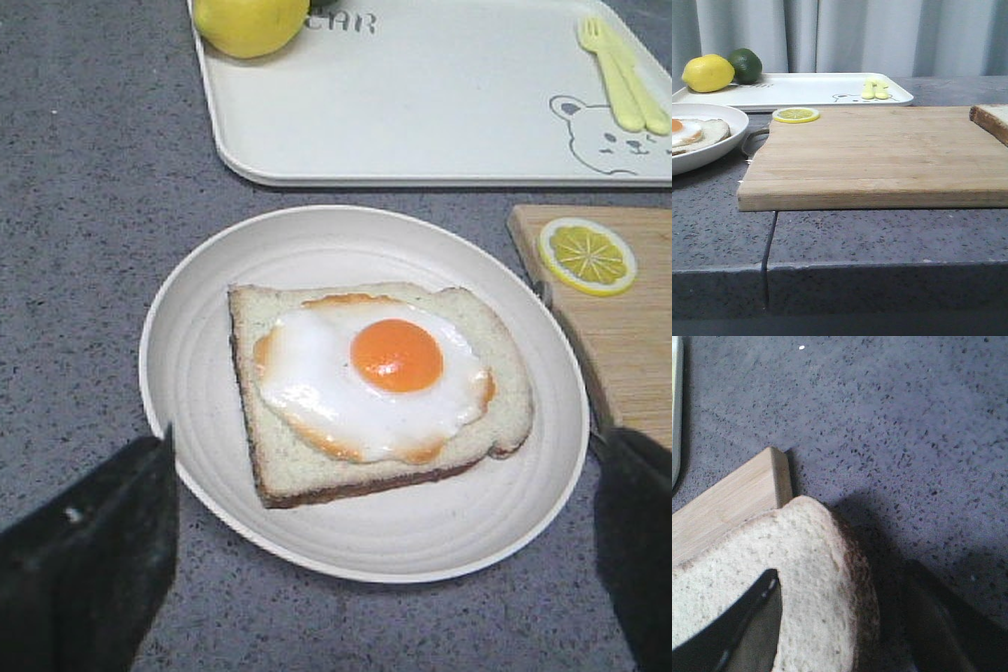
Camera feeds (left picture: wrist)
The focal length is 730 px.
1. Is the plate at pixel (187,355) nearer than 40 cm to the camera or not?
Yes
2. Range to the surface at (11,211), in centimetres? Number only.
37.8
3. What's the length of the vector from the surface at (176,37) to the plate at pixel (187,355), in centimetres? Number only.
27.4
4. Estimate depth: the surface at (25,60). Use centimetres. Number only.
45.8
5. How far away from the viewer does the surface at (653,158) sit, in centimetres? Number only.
53.1
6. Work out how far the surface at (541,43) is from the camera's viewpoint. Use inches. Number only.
24.0
